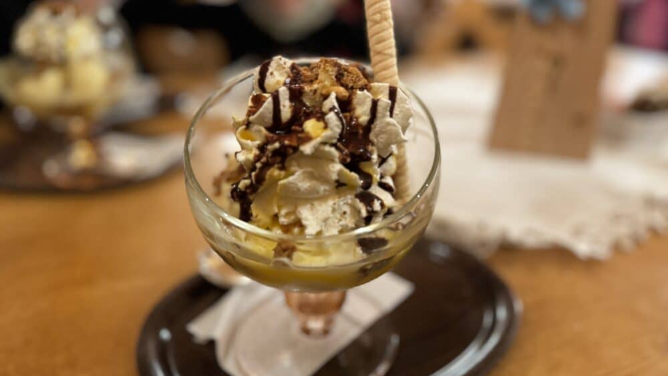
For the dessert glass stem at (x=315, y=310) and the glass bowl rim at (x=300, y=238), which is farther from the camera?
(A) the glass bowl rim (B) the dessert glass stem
B
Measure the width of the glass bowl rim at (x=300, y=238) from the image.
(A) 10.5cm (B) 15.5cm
A
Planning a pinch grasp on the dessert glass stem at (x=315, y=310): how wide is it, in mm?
24mm.
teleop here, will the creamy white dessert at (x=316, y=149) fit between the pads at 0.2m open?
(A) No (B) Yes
B
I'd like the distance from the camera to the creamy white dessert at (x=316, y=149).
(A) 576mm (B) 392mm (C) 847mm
B
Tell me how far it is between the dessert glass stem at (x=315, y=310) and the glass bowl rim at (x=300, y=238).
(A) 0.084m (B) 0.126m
A
